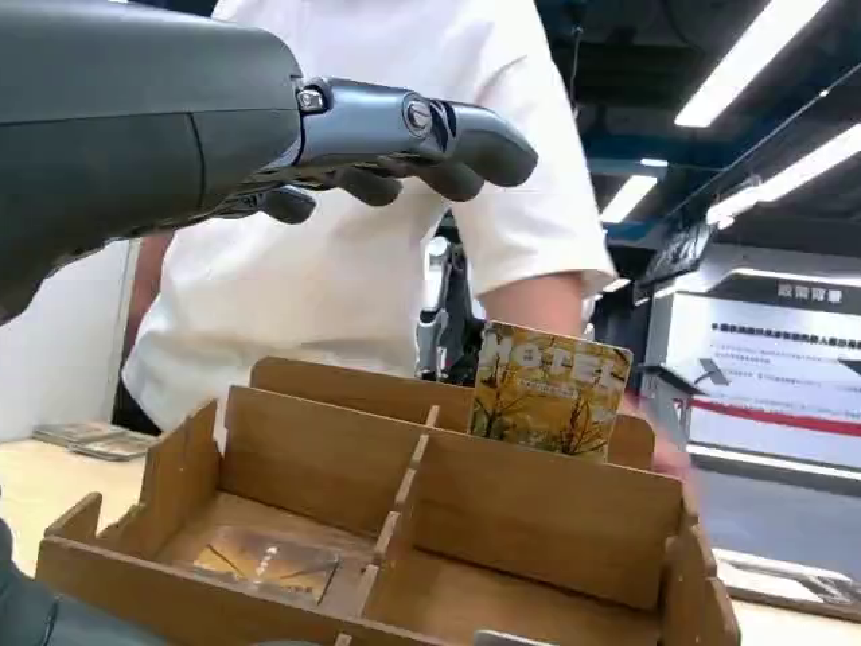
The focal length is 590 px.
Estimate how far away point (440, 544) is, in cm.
24.0
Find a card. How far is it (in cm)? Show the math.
Pixel: (548, 390)
Edge pixels: (475, 375), (618, 407)
Size in the image = sqrt((618 - 475)^2 + (407 - 375)^2) = 147 px
True size: about 5.4 cm
Distance from the camera = focal length * true size / size in the image = 590 * 5.4 / 147 = 21.7 cm
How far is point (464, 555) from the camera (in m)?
0.237
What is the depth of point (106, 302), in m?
0.684
